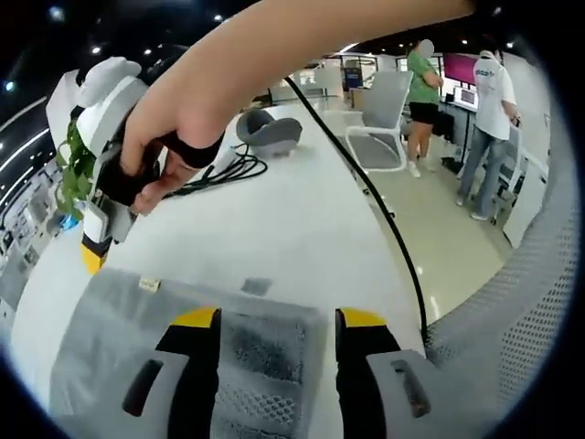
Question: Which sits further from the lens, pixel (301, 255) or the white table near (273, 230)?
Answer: The white table near (273, 230) is further.

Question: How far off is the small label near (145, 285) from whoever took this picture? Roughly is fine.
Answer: About 17 centimeters from the camera.

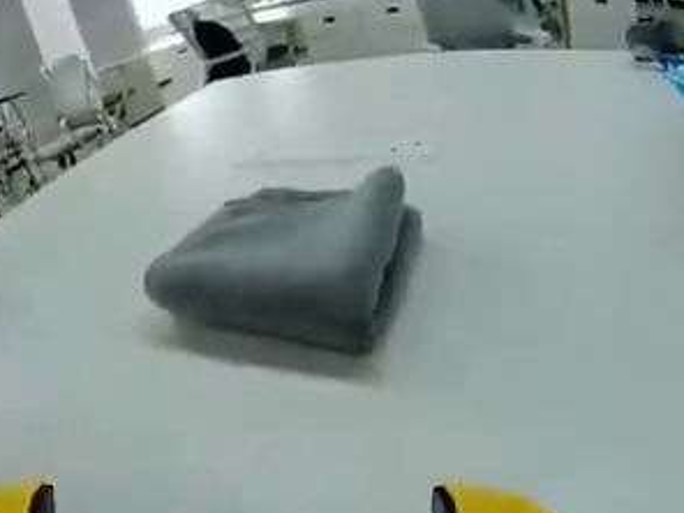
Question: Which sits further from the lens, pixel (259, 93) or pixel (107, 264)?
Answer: Pixel (259, 93) is further.

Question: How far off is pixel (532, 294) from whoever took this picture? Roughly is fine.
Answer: About 34 centimeters from the camera.

